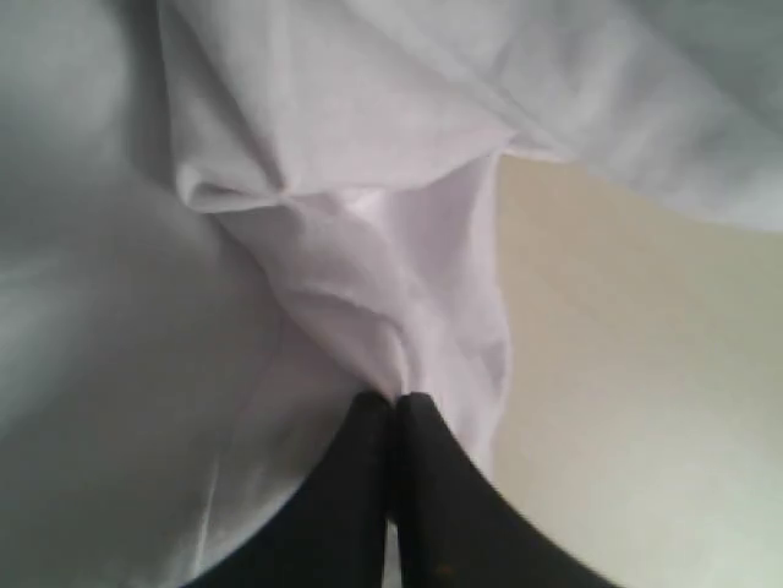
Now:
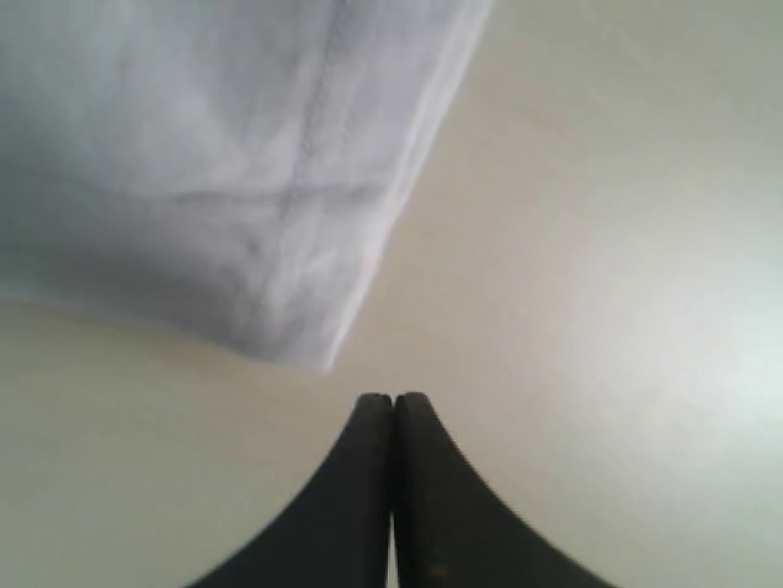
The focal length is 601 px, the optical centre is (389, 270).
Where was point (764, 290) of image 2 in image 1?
[730, 451]
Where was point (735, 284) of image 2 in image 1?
[712, 444]
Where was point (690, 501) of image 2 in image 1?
out of view
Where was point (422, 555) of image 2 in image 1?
on the gripper
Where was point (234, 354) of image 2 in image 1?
hidden
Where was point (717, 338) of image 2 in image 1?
[702, 483]
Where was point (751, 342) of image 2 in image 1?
[725, 489]
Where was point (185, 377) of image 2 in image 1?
hidden
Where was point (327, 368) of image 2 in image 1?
hidden
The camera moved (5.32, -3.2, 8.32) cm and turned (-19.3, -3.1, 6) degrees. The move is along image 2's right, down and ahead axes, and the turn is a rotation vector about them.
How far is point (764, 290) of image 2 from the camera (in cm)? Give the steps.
In image 1: (730, 451)
Lens distortion: small
With the camera's turn undone = (730, 451) rotated by (19.3, 3.1, -6) degrees = (769, 208)
Parallax in y = 208 - 290 = -82 px
Pixels from centre = 208 - 270 = -62 px
Depth = (focal length * move down - pixels from centre * move ahead) / parallax = (601 * (-3.2) - (-62) * 8.32) / (-82) = (-1923.2 - (-515.84)) / (-82) = -1407.36 / (-82) = 17.2 cm
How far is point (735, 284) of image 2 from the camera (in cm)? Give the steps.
In image 1: (712, 444)
Lens distortion: small
With the camera's turn undone = (712, 444) rotated by (19.3, 3.1, -6) degrees = (751, 203)
Parallax in y = 203 - 284 = -81 px
Pixels from centre = 203 - 270 = -67 px
Depth = (focal length * move down - pixels from centre * move ahead) / parallax = (601 * (-3.2) - (-67) * 8.32) / (-81) = (-1923.2 - (-557.44)) / (-81) = -1365.76 / (-81) = 16.9 cm
